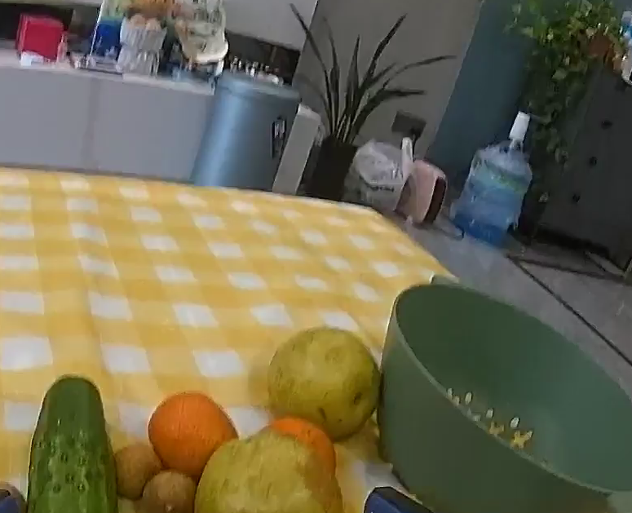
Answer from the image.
the spot at (327,156) distance from lens - 7 ft
depth reading for the spot at (413,484) - 1 ft
the spot at (498,9) distance from viewpoint - 8 ft
the spot at (523,323) vs the spot at (65,144) farther - the spot at (65,144)
Distance (the spot at (523,323), the spot at (498,9)) - 8 ft
the spot at (327,63) depth from viewpoint - 7 ft
range the spot at (327,156) to the spot at (65,144) - 3 ft
